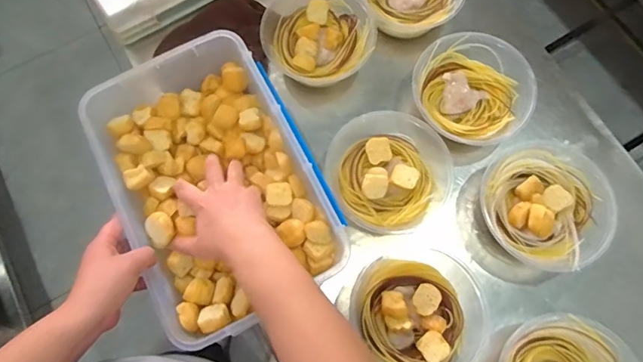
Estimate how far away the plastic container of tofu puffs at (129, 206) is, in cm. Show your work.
Endpoints: (133, 68), (252, 327)
Actual size ≈ 37.0 cm
Size in the image = √((252 − 133)² + (327 − 68)²) = 285 px
Focal length ≈ 470 px
Distance = focal length × actual size ÷ size in the image = 470 × 37.0 ÷ 285 = 61.0 cm
